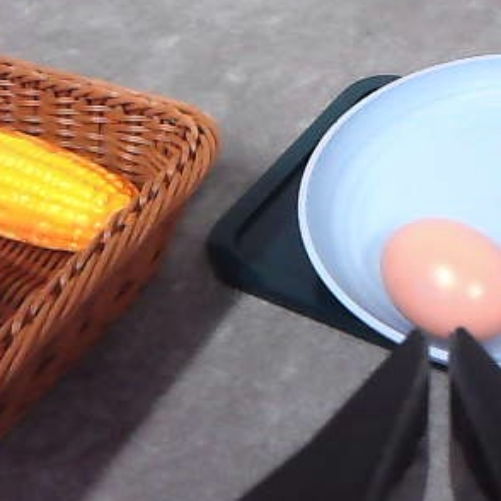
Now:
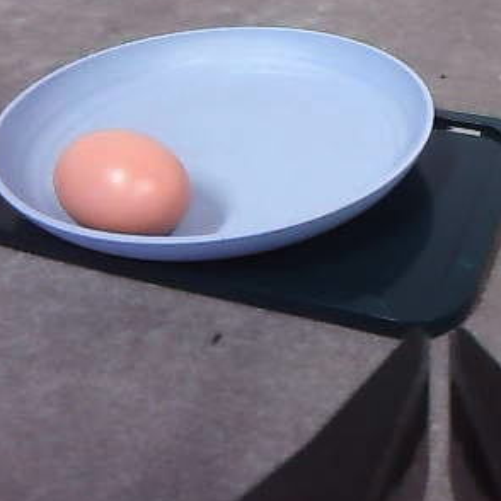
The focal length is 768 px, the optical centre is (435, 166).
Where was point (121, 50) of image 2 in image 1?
[400, 85]
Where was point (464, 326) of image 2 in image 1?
out of view
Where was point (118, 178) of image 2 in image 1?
[448, 278]
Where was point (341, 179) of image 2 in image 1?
out of view
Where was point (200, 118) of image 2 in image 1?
[485, 166]
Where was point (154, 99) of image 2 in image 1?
[435, 141]
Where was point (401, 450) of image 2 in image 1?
on the gripper
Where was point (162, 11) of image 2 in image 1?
[410, 6]
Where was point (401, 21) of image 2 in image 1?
out of view
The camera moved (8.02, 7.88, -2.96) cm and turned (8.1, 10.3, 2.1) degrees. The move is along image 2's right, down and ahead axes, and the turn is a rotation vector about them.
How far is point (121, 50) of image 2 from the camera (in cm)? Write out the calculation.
Same point in image 1: (400, 85)
Lens distortion: small
Without the rotation = (400, 85) rotated by (-8.1, -10.3, -2.1) degrees = (258, 197)
Shift in y = 197 - 50 = 147 px
Pixels from centre = 197 - 166 = 31 px
Depth = (focal length * move down - pixels from centre * move ahead) / shift = (768 * 7.88 - 31 * (-2.96)) / 147 = (6051.84 - (-91.76)) / 147 = 6143.6 / 147 = 41.8 cm
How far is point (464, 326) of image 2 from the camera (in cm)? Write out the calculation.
Same point in image 1: out of view, so can't triangulate
Depth by eye ~ 29.6 cm
